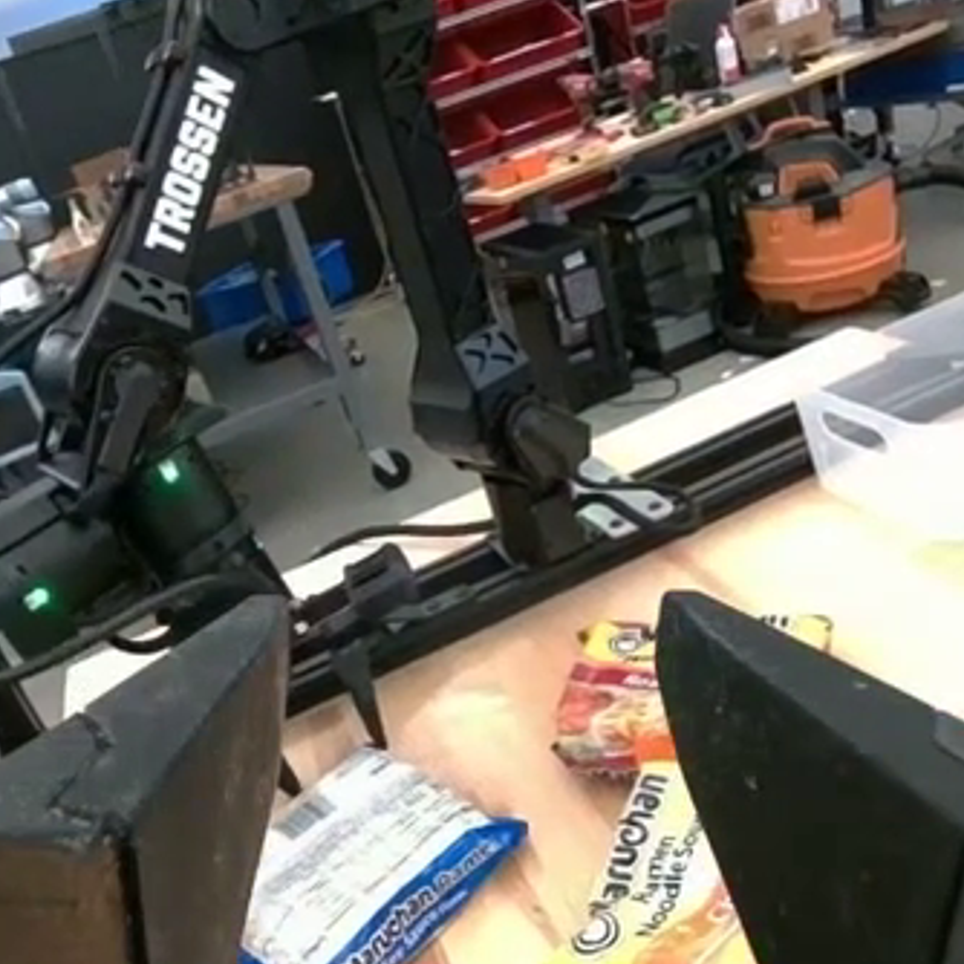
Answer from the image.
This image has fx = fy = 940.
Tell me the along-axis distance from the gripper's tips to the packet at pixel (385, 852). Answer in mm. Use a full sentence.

The forward offset of the packet at pixel (385, 852) from the gripper's fingertips along the approach axis is 234 millimeters.

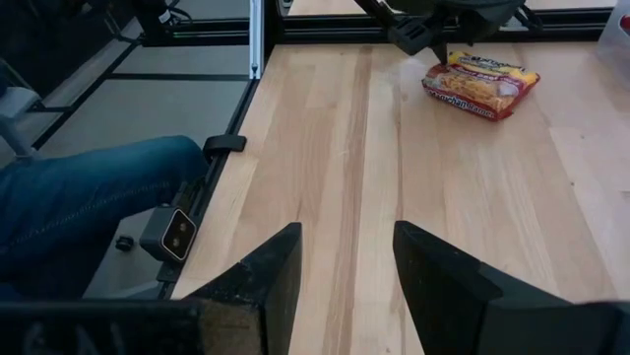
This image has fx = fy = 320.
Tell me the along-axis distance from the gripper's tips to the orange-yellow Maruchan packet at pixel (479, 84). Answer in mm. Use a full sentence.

The forward offset of the orange-yellow Maruchan packet at pixel (479, 84) from the gripper's fingertips along the approach axis is 342 millimeters.

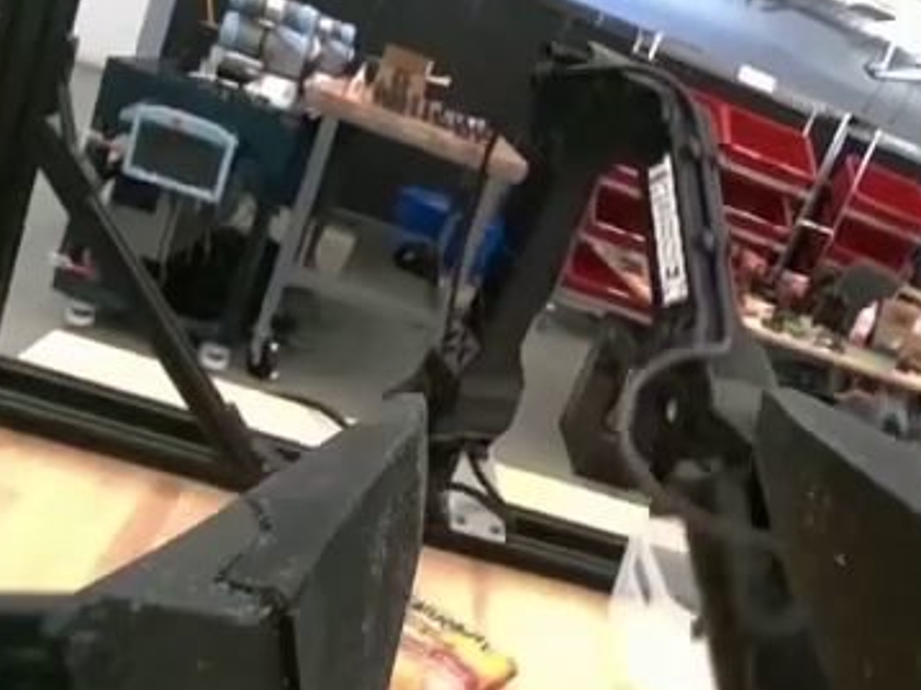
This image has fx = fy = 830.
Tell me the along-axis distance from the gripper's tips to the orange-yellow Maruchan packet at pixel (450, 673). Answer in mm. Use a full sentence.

The forward offset of the orange-yellow Maruchan packet at pixel (450, 673) from the gripper's fingertips along the approach axis is 280 millimeters.

